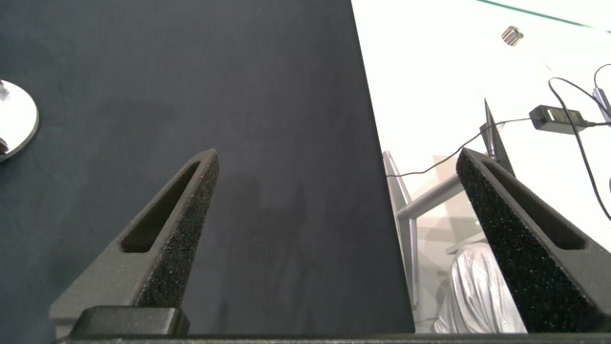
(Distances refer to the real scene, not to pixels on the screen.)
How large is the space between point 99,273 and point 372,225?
42.9 cm

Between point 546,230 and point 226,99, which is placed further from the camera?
point 226,99

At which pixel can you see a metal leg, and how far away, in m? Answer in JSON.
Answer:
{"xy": [431, 195], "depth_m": 1.020}

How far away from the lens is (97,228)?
0.38 meters

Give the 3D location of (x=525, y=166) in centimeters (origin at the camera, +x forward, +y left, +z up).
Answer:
(64.8, -45.3, 1.2)

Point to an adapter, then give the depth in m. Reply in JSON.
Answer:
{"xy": [552, 117], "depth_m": 0.689}

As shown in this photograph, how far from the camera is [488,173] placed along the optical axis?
0.345ft

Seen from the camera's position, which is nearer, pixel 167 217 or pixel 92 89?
pixel 167 217

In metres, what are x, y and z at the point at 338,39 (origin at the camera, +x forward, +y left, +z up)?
(0.637, -0.059, 0.273)

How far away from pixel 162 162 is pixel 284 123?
0.20 m

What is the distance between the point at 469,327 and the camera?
80.9cm

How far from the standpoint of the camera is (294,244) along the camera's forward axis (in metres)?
0.43

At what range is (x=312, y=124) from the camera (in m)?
0.53

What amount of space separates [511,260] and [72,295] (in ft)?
0.37

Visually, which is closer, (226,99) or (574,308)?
(574,308)

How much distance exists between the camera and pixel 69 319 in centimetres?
6.4

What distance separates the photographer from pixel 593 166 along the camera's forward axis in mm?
680

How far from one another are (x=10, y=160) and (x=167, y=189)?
441 millimetres

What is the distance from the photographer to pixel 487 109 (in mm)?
728

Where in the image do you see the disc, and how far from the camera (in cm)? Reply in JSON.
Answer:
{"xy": [14, 120], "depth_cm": 40.0}
